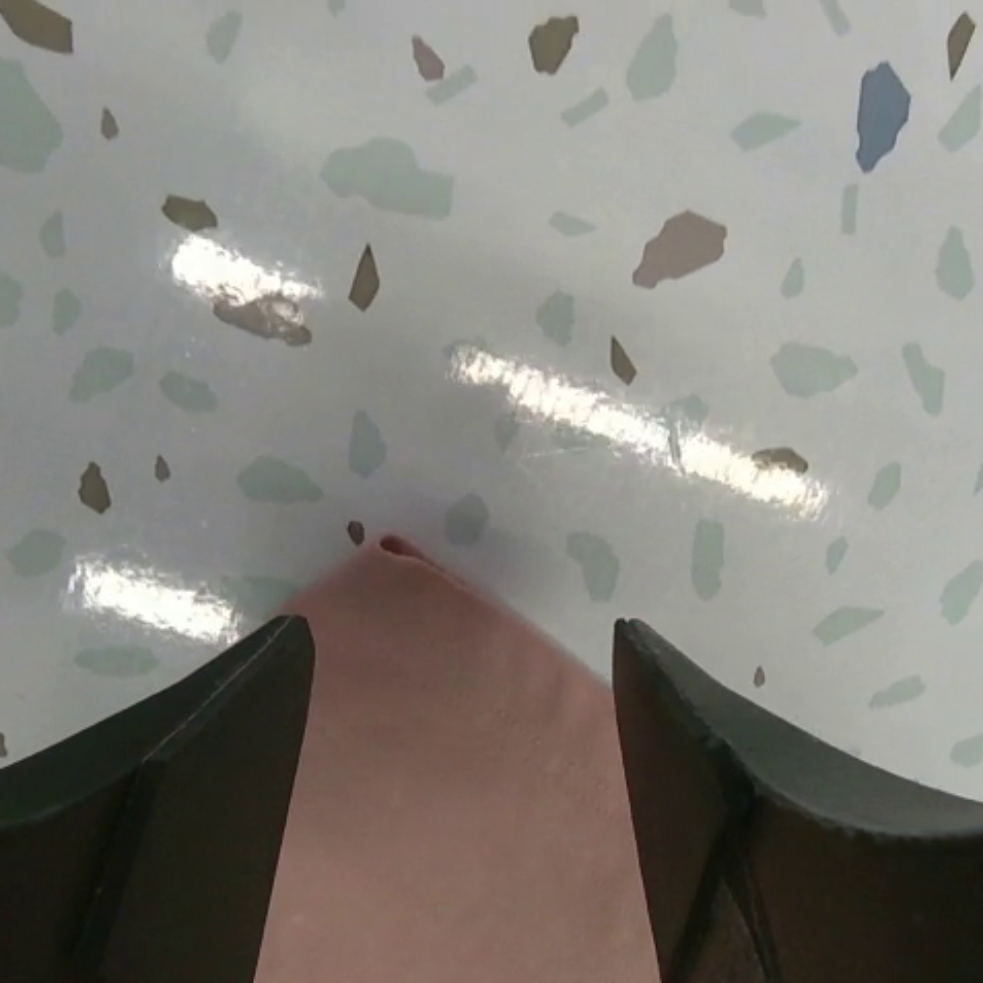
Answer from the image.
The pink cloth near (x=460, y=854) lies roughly 77 mm from the fingertips.
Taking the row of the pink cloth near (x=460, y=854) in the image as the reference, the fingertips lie above it.
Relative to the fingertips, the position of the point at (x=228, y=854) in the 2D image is lower.
